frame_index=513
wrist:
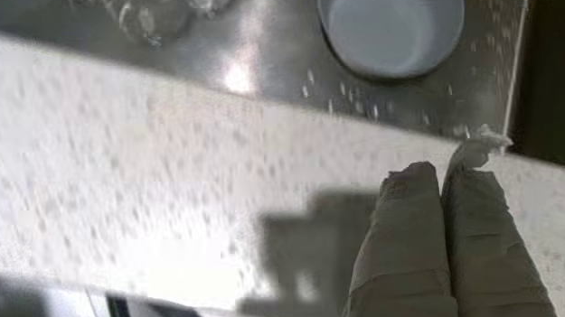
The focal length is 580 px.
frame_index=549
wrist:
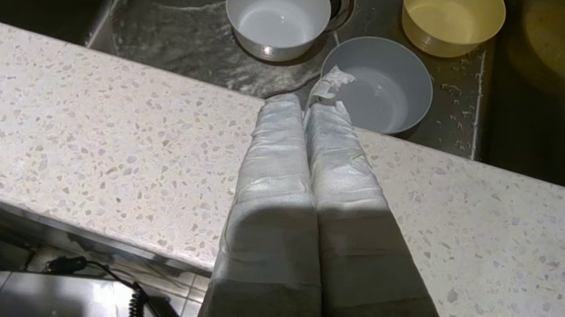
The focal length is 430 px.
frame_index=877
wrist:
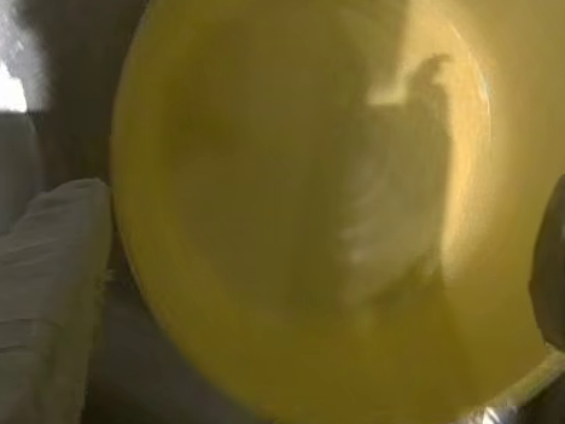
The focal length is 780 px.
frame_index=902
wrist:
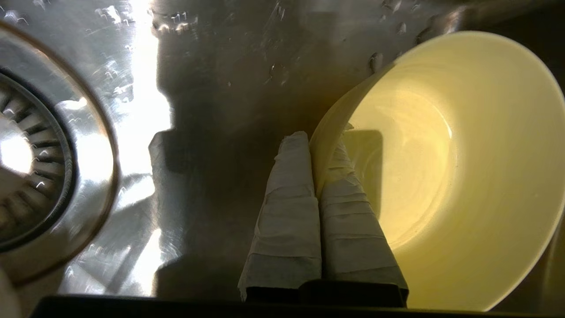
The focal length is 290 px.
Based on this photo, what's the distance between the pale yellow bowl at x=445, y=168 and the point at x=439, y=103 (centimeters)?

Approx. 4 centimetres.

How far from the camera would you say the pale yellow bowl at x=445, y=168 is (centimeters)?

Approx. 17 centimetres.

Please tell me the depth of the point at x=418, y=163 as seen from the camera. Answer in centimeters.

Approx. 17 centimetres.

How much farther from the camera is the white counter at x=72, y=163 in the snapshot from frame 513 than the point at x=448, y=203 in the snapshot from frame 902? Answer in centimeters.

8 centimetres.

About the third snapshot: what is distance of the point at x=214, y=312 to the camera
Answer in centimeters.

Approx. 18 centimetres.

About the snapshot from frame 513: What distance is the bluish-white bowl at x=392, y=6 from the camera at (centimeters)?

Approx. 51 centimetres.

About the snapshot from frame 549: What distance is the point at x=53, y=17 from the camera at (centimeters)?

Approx. 43 centimetres.

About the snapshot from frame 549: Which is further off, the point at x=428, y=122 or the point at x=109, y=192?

The point at x=428, y=122.

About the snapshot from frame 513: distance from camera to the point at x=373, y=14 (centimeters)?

Approx. 51 centimetres.

